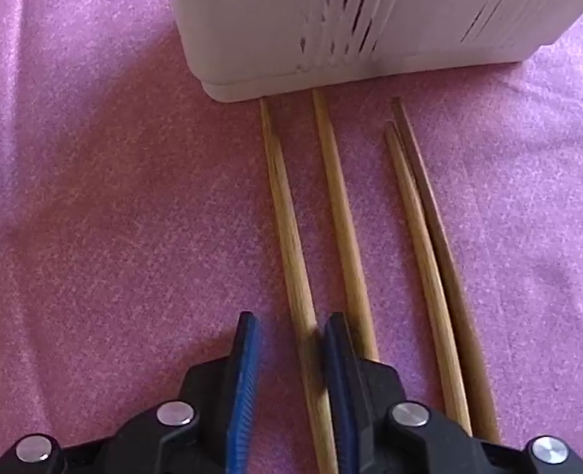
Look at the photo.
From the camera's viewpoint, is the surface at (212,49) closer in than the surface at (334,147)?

Yes

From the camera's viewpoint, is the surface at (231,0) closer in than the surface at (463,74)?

Yes

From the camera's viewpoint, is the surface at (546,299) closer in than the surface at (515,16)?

No

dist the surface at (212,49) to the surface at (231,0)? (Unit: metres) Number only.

0.020

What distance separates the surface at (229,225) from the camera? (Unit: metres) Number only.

0.137

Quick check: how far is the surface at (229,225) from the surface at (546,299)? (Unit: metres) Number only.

0.109

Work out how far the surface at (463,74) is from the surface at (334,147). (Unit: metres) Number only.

0.061

